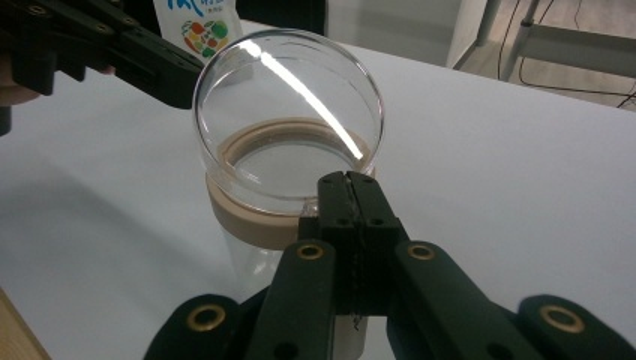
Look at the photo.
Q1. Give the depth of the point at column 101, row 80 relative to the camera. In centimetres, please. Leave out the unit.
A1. 43.0

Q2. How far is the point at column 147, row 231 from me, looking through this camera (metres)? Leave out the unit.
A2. 0.243

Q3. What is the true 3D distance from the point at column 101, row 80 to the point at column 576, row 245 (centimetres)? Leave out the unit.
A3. 54.3

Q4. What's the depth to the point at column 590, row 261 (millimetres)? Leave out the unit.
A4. 220

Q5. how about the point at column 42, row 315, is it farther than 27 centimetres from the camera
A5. No

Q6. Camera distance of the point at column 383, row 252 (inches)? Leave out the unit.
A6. 3.1

